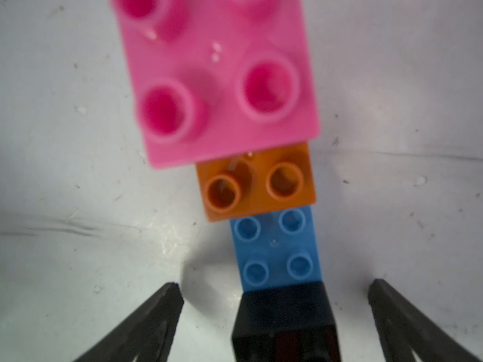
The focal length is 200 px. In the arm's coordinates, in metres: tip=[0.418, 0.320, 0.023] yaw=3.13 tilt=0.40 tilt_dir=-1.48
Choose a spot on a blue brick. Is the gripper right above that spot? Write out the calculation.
Blue brick: at (275, 239)
Going straight down, the gripper lands at: (274, 285)
Offset right in the picture ~ 0.002 m
Offset up in the picture ~ 0.029 m
Picture right, in the arm's axes = (cos(yaw), sin(yaw)) = (cos(3.13), sin(3.13)) = (-1.000, 0.012)
Picture up, in the arm's axes = (-sin(yaw), cos(yaw)) = (-0.012, -1.000)
Move = offset right * picture right + offset up * picture up = 0.002 * (-1.000, 0.012) + 0.029 * (-0.012, -1.000) = (-0.002, -0.029) m
Target = tip + move = (0.418, 0.320) + (-0.002, -0.029) = (0.416, 0.291) m
Distance to move = sqrt((-0.002)**2 + (-0.029)**2) = 0.029 m
Lined up (within 0.02 m)? 0.029 >= 0.02, so no
